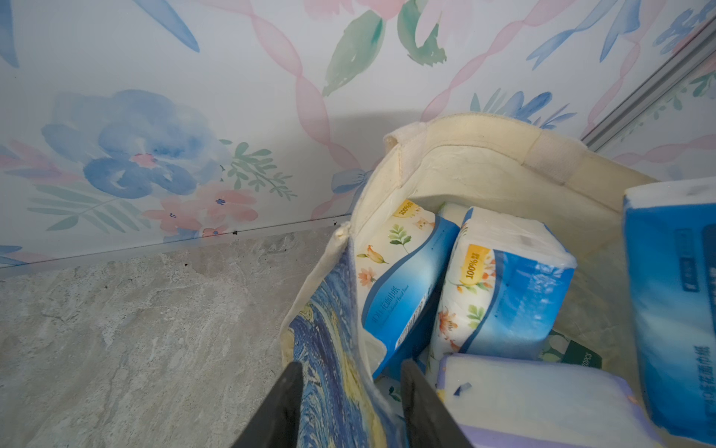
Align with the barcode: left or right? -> right
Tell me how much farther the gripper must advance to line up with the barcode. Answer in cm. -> 7.2
